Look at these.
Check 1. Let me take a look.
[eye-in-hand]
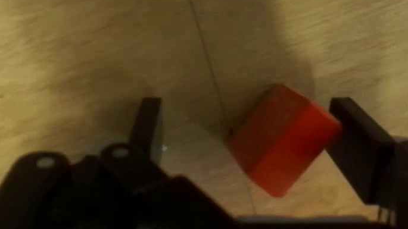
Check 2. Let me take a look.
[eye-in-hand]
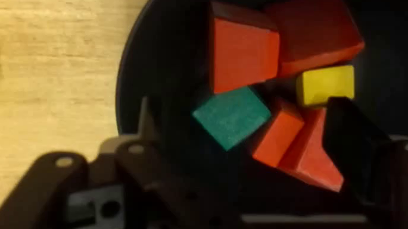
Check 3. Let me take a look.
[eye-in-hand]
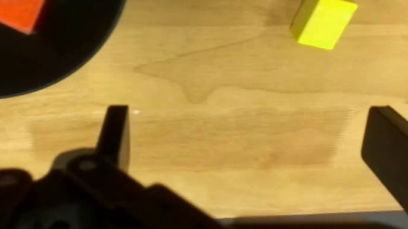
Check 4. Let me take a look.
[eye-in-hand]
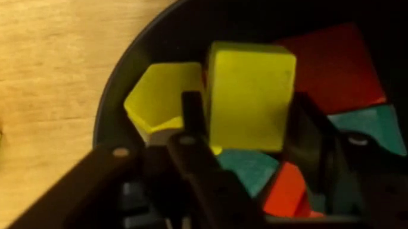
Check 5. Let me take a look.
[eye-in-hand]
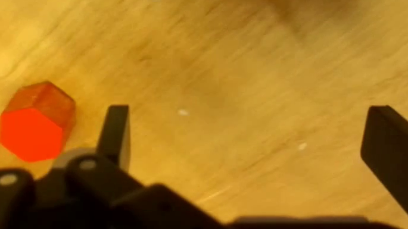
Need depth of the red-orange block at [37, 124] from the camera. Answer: 23.2 cm.
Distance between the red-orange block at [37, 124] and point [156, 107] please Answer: 6.9 cm.
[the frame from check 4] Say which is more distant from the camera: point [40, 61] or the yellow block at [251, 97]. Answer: Point [40, 61].
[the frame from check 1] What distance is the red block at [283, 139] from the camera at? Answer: 14.4 cm.
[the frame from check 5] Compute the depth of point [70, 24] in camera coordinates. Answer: 23.1 cm.
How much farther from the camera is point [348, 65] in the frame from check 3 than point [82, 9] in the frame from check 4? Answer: 12.4 cm.
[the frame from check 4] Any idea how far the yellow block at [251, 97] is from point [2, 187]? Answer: 19.6 cm.
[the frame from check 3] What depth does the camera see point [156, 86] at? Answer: 33.7 cm.
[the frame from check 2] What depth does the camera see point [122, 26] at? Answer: 25.0 cm.
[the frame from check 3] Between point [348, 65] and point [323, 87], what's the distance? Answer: 2.6 cm.
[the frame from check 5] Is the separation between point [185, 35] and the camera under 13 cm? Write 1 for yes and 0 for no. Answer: 0
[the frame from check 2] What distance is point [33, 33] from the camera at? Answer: 24.9 cm.
